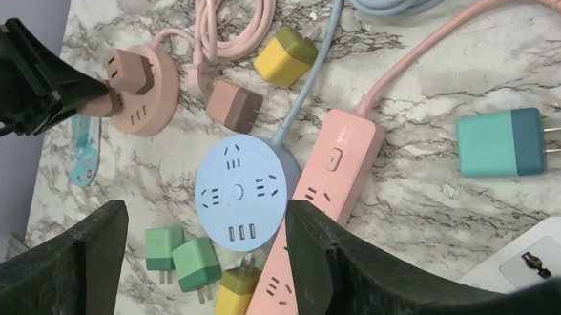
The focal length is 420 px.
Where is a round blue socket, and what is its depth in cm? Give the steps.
Position in the image: (249, 171)
Endpoints: (220, 245), (263, 138)
Size in pixels = √((263 − 220)² + (245 − 138)²) = 115 px
True size ≈ 10.9 cm
Depth = focal length × true size / size in pixels = 420 × 10.9 / 115 = 39.8 cm
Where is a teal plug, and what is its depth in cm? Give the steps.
Position in the image: (500, 137)
Endpoints: (513, 110), (518, 176)
Size in pixels = √((518 − 513)² + (176 − 110)²) = 66 px
True size ≈ 4.1 cm
Depth = focal length × true size / size in pixels = 420 × 4.1 / 66 = 26.1 cm
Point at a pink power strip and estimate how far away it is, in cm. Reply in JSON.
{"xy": [350, 136], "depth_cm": 31.9}
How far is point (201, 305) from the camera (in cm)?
43.9
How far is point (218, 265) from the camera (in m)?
0.42
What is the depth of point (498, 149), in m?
0.26
